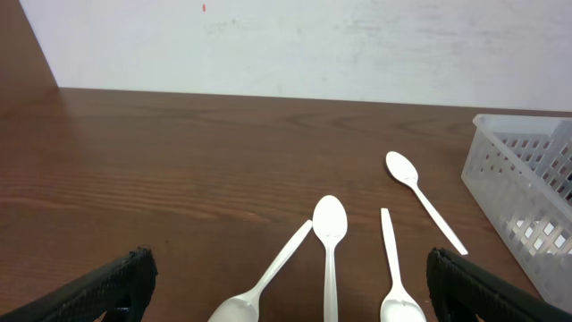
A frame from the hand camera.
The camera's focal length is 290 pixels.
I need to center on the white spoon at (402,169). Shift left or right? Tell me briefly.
Right, I think.
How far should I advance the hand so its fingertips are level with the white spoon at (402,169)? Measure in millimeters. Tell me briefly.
About 279 mm.
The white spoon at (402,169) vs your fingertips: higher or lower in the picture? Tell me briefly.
The white spoon at (402,169) is higher in the picture.
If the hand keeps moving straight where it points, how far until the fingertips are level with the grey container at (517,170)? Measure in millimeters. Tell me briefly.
175 mm along the approach axis.
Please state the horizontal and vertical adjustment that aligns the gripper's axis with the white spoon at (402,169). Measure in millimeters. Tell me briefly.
Move 156 mm right and 111 mm down.
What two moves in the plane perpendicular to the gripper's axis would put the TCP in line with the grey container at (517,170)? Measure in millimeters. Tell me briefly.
Go 222 mm right and 58 mm down.
